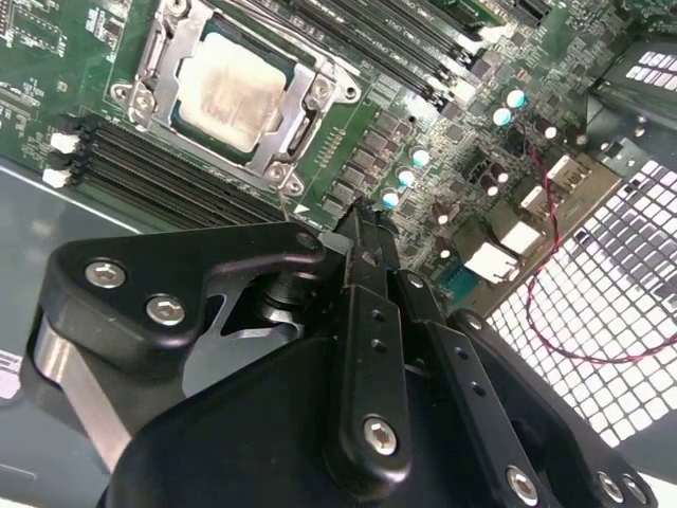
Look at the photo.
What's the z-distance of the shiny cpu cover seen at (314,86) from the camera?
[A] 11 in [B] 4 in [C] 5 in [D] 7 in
D
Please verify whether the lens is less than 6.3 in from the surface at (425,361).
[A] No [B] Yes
B
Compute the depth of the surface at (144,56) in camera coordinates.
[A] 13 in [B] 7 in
B
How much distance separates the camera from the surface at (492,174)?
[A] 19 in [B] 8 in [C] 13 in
B
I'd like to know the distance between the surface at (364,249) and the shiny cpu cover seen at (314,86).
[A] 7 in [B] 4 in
B
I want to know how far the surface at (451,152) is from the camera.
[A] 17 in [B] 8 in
B
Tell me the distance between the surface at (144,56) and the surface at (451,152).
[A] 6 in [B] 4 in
A
